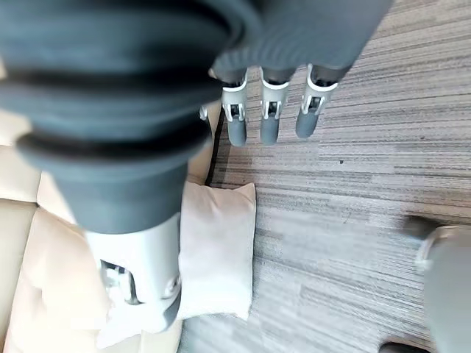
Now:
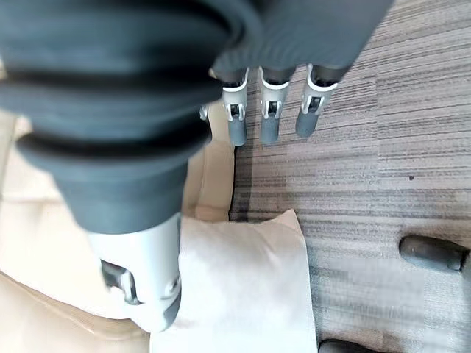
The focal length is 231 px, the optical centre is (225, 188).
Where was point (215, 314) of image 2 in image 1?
hidden
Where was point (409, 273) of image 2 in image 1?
[327, 238]
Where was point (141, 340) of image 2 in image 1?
hidden
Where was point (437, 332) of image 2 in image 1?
[341, 286]
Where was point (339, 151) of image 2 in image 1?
[294, 137]
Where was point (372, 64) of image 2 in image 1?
hidden
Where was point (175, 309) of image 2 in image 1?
on the gripper
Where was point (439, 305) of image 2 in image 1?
[345, 265]
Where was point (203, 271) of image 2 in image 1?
hidden
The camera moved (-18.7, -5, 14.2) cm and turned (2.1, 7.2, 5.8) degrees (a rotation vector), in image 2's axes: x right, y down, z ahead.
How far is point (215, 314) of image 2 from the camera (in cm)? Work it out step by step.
Same point in image 1: hidden, so can't triangulate
Depth ≈ 36.7 cm
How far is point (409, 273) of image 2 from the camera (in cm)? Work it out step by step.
Same point in image 1: (327, 238)
Lens distortion: small
Corrected for the turn = (327, 238) rotated by (-2.1, -7.2, -5.8) degrees = (299, 236)
Disparity in x = 299 - 409 = -110 px
Pixels from centre = 299 - 225 = 74 px
Depth = (focal length × move right - pixels from centre × move ahead) / disparity = (231 × (-18.7) - 74 × 14.2) / (-110) = (-4319.7 - 1050.8) / (-110) = -5370.5 / (-110) = 48.8 cm
